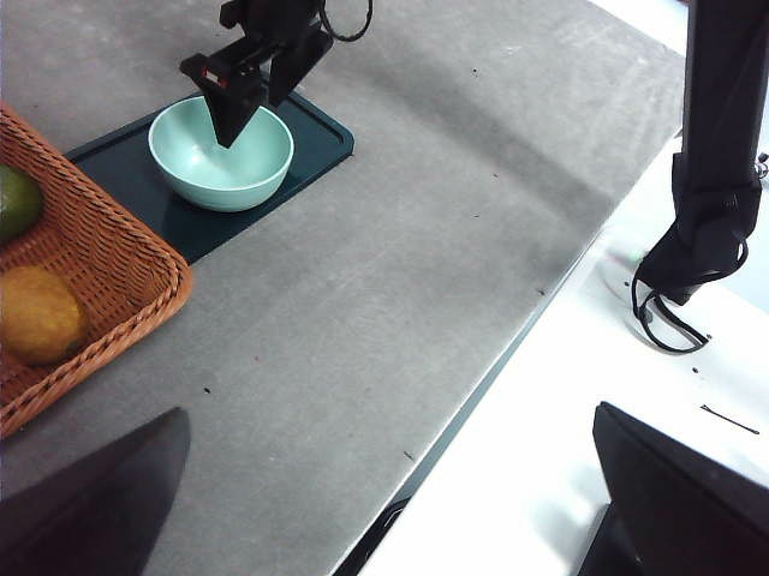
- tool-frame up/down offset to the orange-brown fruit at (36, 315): 0.07 m down
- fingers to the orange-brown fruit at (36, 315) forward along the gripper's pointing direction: 0.22 m
